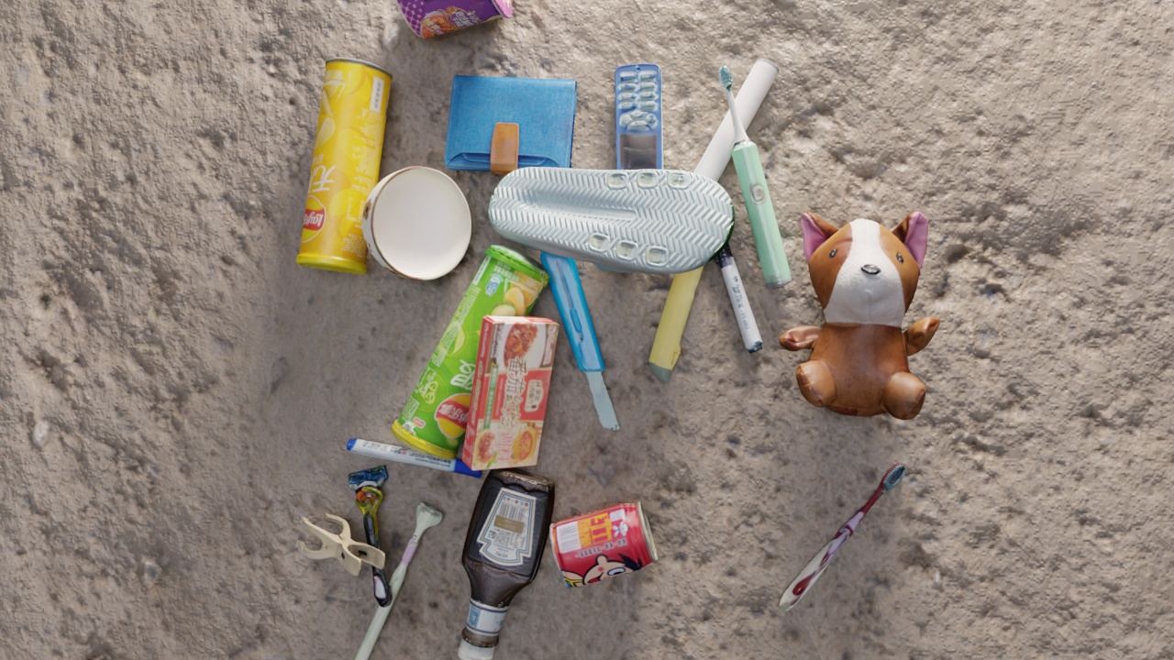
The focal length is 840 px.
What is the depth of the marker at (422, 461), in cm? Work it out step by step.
Edge pixels: (346, 445), (480, 471)
Real span parallel to the image plane ≈ 14.3 cm
Span in the image = sqrt((480 - 346)^2 + (471 - 445)^2) = 136 px
Depth = focal length * real span / span in the image = 840 * 14.3 / 136 = 88.3 cm
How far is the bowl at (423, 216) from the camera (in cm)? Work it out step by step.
Edge pixels: (416, 165), (416, 280)
Real span parallel to the image plane ≈ 11.7 cm
Span in the image = 280 - 165 = 115 px
Depth = focal length * real span / span in the image = 840 * 11.7 / 115 = 85.5 cm
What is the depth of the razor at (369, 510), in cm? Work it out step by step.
Edge pixels: (376, 466), (380, 606)
Real span parallel to the image plane ≈ 14.5 cm
Span in the image = sqrt((380 - 376)^2 + (606 - 466)^2) = 140 px
Depth = focal length * real span / span in the image = 840 * 14.5 / 140 = 87.0 cm
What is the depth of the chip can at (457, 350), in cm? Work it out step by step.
Edge pixels: (523, 254), (419, 450)
Real span parallel to the image plane ≈ 22.5 cm
Span in the image = sqrt((523 - 419)^2 + (450 - 254)^2) = 222 px
Depth = focal length * real span / span in the image = 840 * 22.5 / 222 = 85.1 cm
